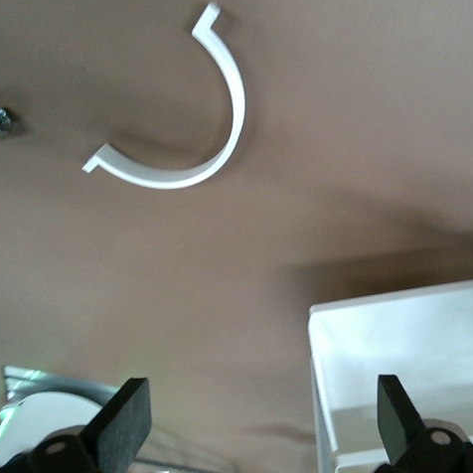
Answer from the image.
Input: How far forward of the tool tip is the curved white strip, along the tool axis? Measure in inches. A rough figure will do. Just the number.
Output: 8
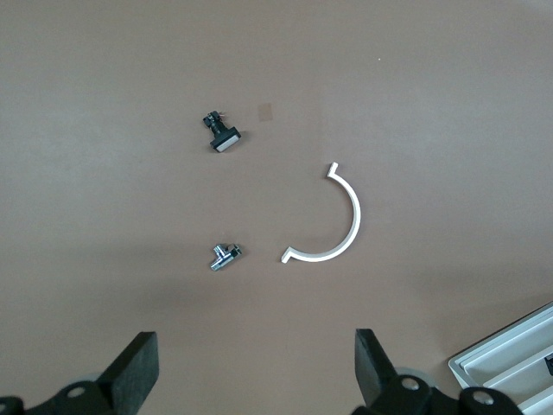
Input: How far forward of the tool tip is the curved white strip, along the tool axis? Measure in inches. A rough figure will do. Just the number.
Output: 16
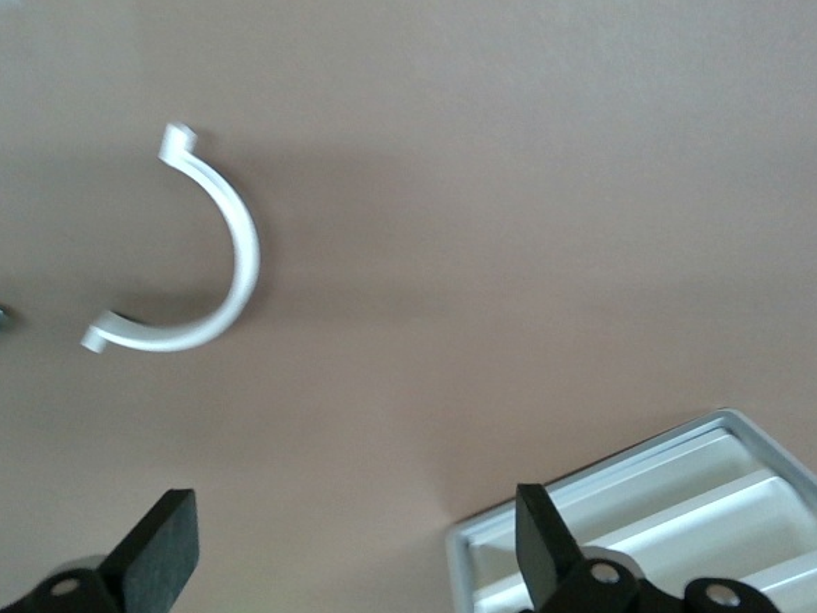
Input: How far forward of the tool tip is the curved white strip, along the tool axis? Measure in inches. A rough figure will do. Just the number.
Output: 11
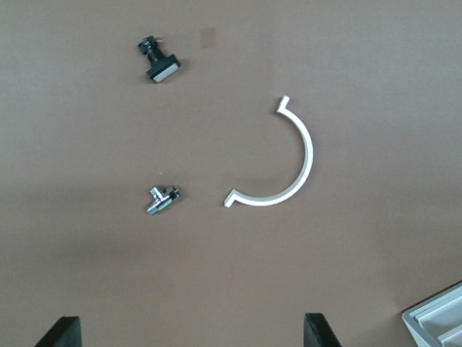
Input: How far forward of the tool tip is the curved white strip, along the tool axis? Measure in inches. A rough figure will do. Just the number.
Output: 17
